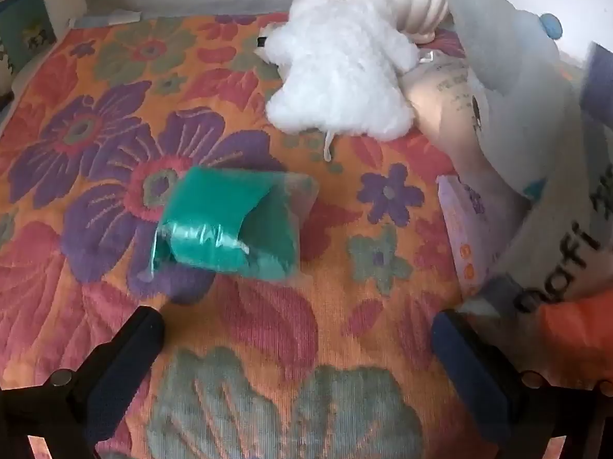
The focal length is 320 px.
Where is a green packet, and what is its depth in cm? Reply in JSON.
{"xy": [235, 222], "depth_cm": 10.0}
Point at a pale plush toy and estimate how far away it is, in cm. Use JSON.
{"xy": [339, 56], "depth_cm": 14.0}
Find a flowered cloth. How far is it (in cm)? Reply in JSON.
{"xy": [296, 414], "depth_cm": 9.2}
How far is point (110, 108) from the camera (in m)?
0.184
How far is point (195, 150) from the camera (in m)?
0.158
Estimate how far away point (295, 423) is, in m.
0.090
